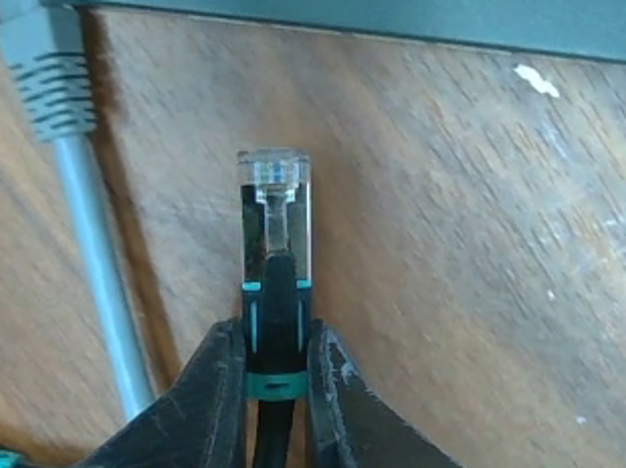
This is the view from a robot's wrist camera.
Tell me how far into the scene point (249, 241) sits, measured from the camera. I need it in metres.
around 0.133 m
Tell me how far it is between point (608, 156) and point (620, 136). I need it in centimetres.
around 0.4 cm
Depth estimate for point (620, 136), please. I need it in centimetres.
around 14.7 cm
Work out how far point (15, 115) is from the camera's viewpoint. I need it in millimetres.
around 152 mm
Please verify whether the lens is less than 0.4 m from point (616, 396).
yes
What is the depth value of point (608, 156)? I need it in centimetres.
around 14.8 cm
